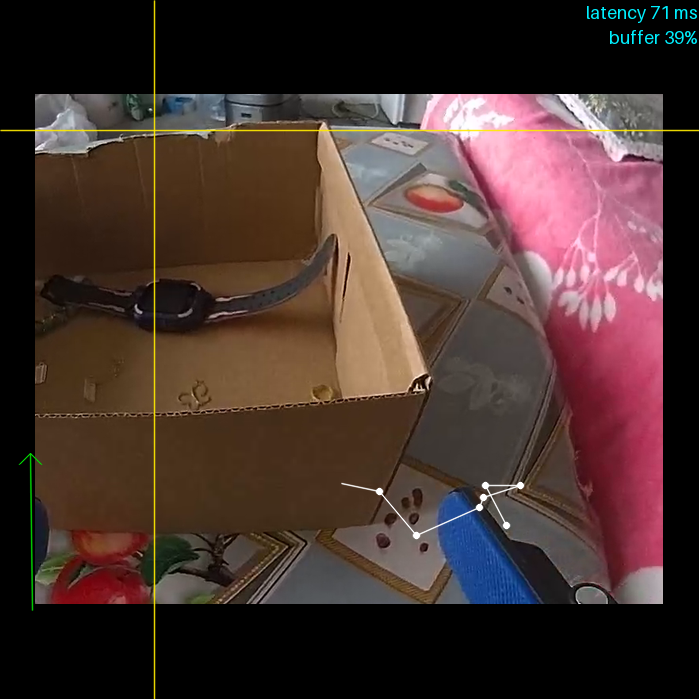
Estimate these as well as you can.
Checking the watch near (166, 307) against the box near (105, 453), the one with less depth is the box.
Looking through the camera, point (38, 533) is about 84 mm away.
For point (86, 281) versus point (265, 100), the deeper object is point (265, 100).
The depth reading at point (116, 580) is 195 mm.
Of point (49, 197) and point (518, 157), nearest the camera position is point (49, 197).
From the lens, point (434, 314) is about 337 mm away.
